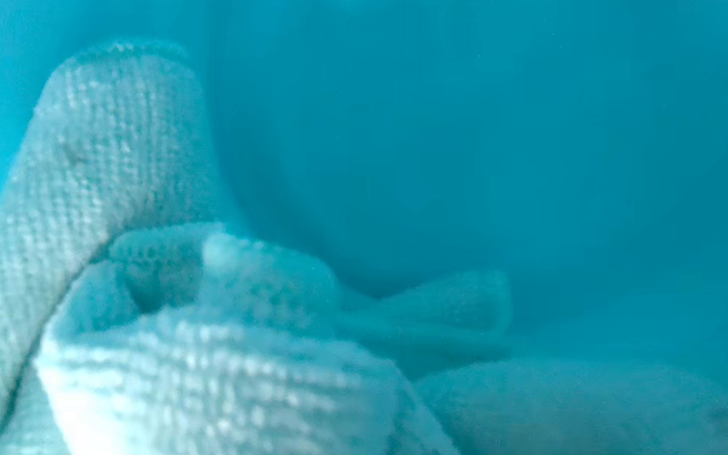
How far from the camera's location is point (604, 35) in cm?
13.9

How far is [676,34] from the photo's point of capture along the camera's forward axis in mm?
138

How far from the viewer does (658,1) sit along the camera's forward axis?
0.137 m

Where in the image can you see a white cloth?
[220, 420]

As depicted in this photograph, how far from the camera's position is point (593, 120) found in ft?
0.470

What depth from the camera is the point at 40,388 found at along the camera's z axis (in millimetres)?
67

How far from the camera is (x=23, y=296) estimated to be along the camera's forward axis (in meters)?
0.069

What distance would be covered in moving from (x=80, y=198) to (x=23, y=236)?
0.036 feet

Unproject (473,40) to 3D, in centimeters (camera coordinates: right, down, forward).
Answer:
(2.4, -4.1, 13.9)

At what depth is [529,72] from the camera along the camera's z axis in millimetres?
141

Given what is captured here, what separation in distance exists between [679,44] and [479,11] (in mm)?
43

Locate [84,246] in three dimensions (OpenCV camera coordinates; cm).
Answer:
(-4.6, 0.2, 7.5)

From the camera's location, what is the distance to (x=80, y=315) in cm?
6.8

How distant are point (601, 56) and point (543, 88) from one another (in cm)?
1.2
